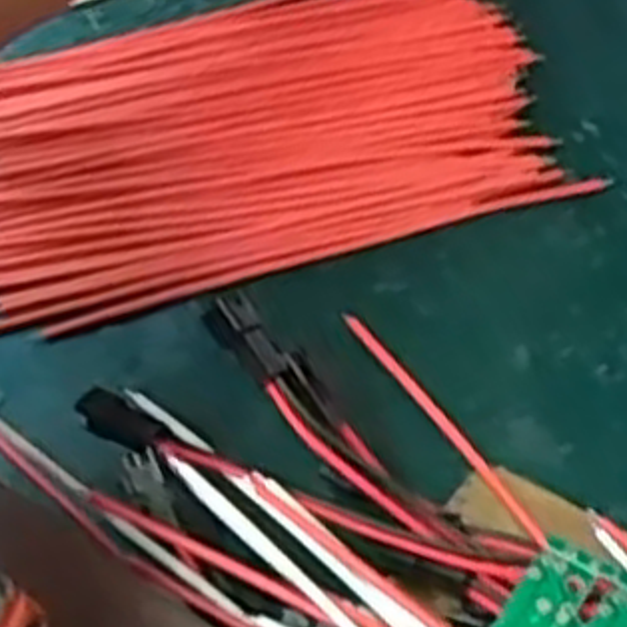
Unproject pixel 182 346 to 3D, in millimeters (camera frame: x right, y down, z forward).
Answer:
(-30, 8, 330)

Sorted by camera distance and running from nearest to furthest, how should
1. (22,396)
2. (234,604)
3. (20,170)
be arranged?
(234,604) → (22,396) → (20,170)

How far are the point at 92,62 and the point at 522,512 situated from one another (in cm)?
17.1

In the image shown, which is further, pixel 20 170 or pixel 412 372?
pixel 20 170

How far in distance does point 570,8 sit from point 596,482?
171 millimetres

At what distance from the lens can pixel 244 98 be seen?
1.208 ft

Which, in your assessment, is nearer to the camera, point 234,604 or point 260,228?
point 234,604

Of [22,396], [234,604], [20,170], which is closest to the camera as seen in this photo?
[234,604]

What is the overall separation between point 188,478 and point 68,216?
3.97 inches

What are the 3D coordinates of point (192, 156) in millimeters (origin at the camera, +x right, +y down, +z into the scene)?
(-30, -39, 358)

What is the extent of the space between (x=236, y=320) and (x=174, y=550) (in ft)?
0.149

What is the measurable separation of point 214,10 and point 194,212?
8.4cm

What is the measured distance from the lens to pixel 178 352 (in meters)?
0.328

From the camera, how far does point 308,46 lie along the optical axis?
0.383 m

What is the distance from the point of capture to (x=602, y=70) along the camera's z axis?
0.390 metres

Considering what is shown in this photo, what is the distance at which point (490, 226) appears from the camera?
0.351m

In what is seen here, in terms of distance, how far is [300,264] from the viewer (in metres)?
0.346

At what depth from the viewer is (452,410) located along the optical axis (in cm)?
31.4

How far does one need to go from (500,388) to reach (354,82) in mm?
99

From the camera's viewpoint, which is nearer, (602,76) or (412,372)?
(412,372)

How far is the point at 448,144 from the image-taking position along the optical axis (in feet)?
1.200

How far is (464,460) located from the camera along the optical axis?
0.302 metres

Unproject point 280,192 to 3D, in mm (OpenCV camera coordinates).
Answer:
(-8, -30, 356)
